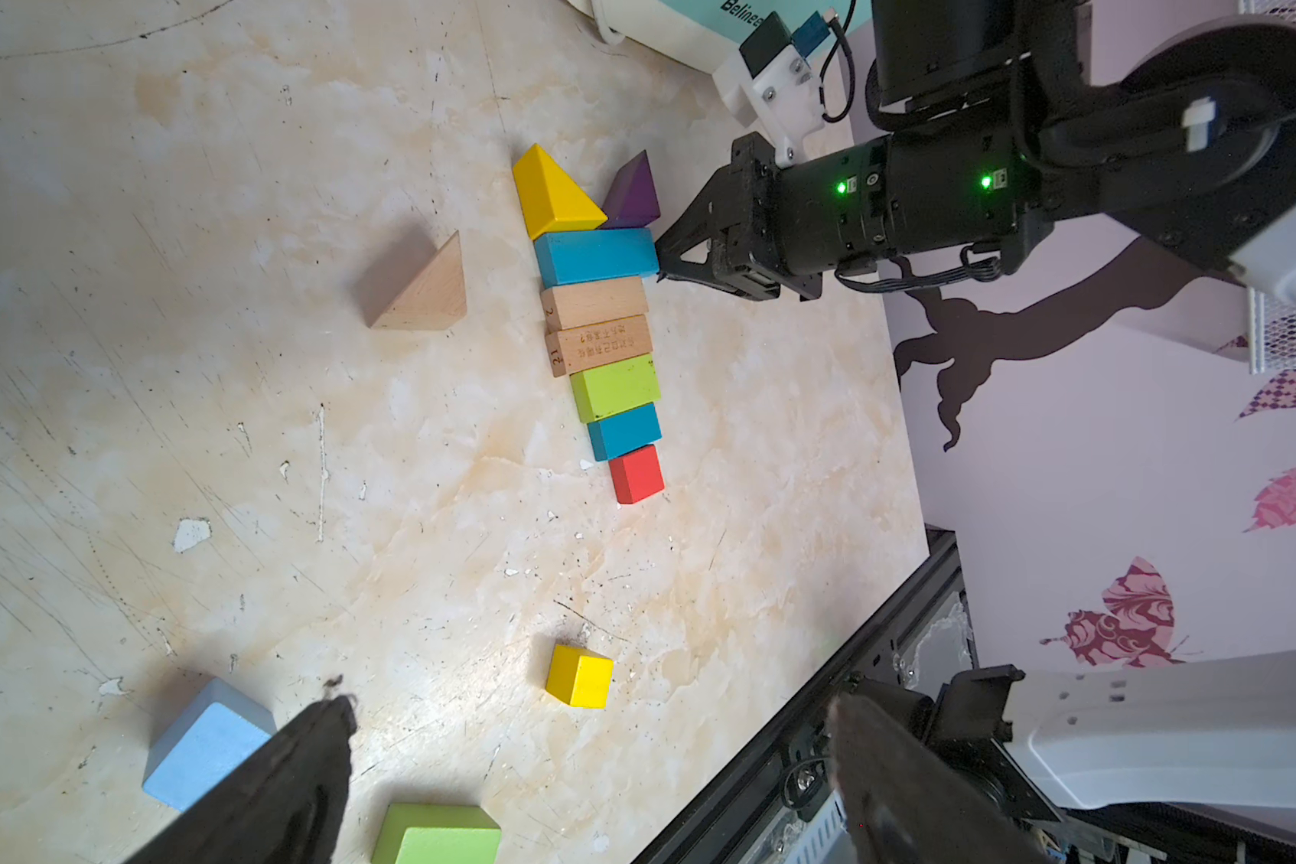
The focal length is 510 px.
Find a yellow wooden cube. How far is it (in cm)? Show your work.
Pixel: (579, 675)
Edges: (549, 671), (610, 685)
Size in pixels = sqrt((610 - 549)^2 + (685 - 671)^2) = 63 px
Actual size ≈ 3.5 cm
Distance = focal length * actual size / size in pixels = 510 * 3.5 / 63 = 28.3 cm
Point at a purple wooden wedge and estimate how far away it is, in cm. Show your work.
Pixel: (633, 190)
Edges: (627, 163), (630, 228)
Size in pixels = sqrt((630 - 627)^2 + (228 - 163)^2) = 65 px
Actual size ≈ 4.3 cm
Distance = focal length * actual size / size in pixels = 510 * 4.3 / 65 = 33.7 cm
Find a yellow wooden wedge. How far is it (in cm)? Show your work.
Pixel: (551, 190)
Edges: (513, 169), (572, 230)
Size in pixels = sqrt((572 - 513)^2 + (230 - 169)^2) = 85 px
Actual size ≈ 5.0 cm
Distance = focal length * actual size / size in pixels = 510 * 5.0 / 85 = 30.0 cm
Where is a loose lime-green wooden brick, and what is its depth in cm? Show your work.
Pixel: (436, 848)
Edges: (374, 848), (497, 852)
Size in pixels = sqrt((497 - 374)^2 + (852 - 848)^2) = 123 px
Actual size ≈ 5.6 cm
Distance = focal length * actual size / size in pixels = 510 * 5.6 / 123 = 23.2 cm
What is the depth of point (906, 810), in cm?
7.4
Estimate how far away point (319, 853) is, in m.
0.09
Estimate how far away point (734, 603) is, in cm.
40.0
